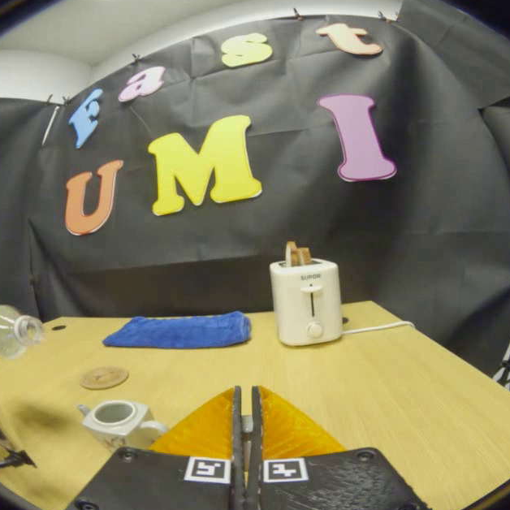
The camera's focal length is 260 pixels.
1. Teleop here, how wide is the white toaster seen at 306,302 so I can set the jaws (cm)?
roughly 12.5 cm
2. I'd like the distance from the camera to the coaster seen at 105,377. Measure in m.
roughly 0.360 m
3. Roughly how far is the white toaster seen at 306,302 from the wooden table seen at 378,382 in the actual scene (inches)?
roughly 8.2 in
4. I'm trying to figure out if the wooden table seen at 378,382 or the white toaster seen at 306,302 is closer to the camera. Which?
the wooden table
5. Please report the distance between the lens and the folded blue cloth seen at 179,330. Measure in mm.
roughly 574 mm
